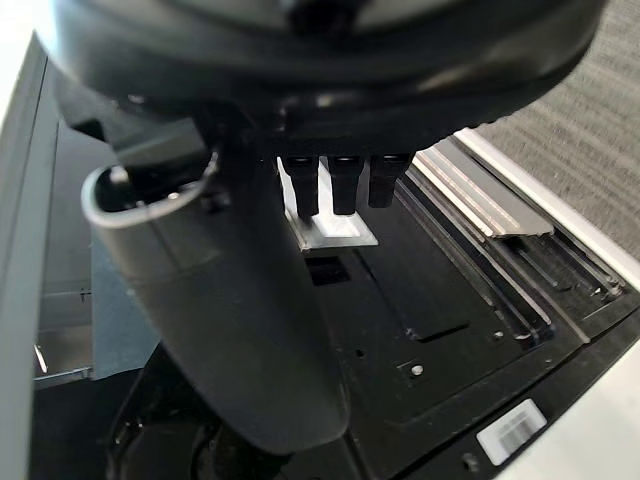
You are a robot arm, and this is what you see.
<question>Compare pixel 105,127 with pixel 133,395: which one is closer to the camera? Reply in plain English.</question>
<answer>Between pixel 105,127 and pixel 133,395, the one that comes first in depth is pixel 105,127.</answer>
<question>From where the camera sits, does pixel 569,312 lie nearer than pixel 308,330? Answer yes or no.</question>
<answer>no</answer>
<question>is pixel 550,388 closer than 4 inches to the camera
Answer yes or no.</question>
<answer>no</answer>
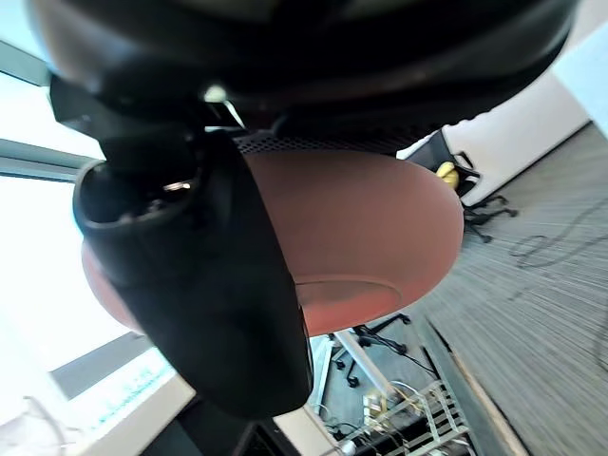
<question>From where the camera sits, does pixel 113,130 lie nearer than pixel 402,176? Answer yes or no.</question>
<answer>yes</answer>
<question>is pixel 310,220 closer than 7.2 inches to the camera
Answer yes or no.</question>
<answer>yes</answer>
